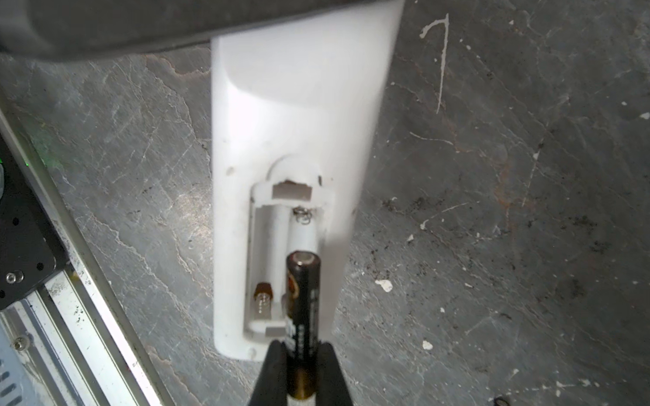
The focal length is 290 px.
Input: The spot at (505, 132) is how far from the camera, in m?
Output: 0.23
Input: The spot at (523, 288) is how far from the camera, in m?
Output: 0.23
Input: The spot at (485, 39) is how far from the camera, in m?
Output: 0.22
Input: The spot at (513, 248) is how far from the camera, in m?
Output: 0.23
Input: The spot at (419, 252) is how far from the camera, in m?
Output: 0.23
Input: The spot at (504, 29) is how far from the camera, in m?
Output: 0.22
